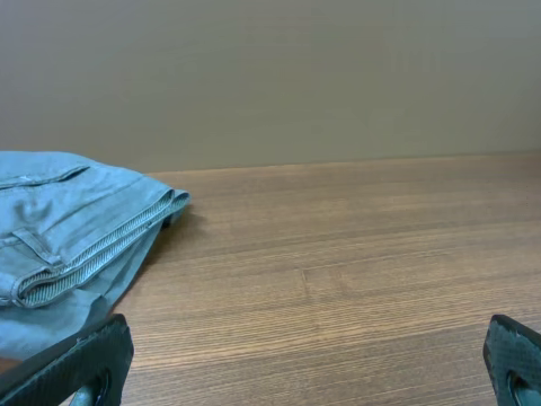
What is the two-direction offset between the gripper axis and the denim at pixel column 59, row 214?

left by 23.9 centimeters, down by 8.7 centimeters

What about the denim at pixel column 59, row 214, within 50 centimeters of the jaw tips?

yes

